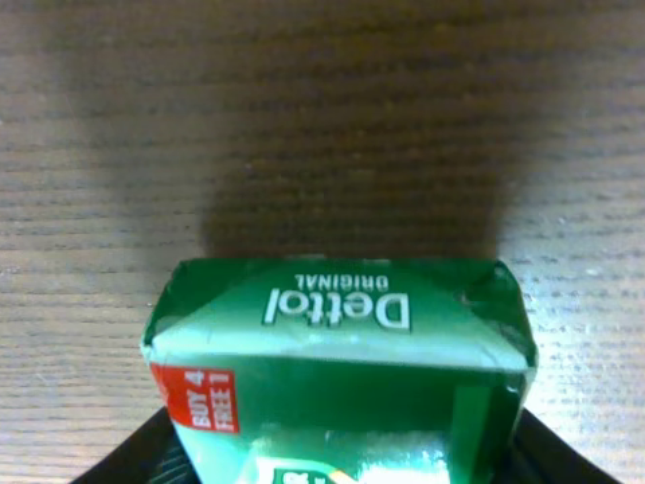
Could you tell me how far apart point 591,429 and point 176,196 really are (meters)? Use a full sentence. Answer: The direct distance between point 591,429 and point 176,196 works out to 0.108 m.
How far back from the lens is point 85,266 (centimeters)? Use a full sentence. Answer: The z-distance from the camera to point 85,266 is 8.4 cm.
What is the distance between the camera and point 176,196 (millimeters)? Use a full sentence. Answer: In this image, the depth of point 176,196 is roughly 72 mm.
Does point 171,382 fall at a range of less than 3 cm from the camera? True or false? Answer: false
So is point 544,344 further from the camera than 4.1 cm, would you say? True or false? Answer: true
